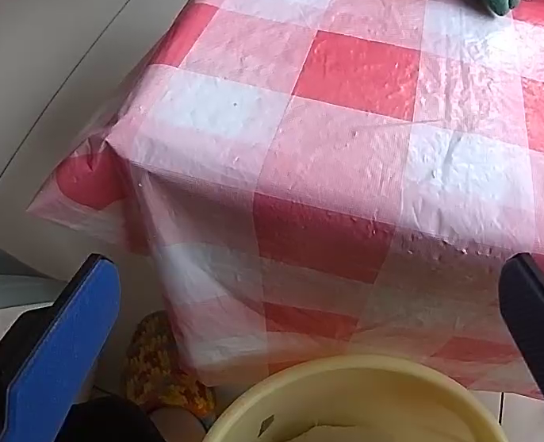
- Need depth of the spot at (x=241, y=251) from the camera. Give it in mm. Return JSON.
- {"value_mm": 232}
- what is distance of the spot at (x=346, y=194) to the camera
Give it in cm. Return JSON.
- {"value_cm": 18.8}
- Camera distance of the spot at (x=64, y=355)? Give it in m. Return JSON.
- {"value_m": 0.089}
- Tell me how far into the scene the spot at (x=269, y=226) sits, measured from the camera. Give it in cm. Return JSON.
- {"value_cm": 20.4}
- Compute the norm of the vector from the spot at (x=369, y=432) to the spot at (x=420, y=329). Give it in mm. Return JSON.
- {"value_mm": 287}
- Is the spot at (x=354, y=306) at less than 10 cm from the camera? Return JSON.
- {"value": false}
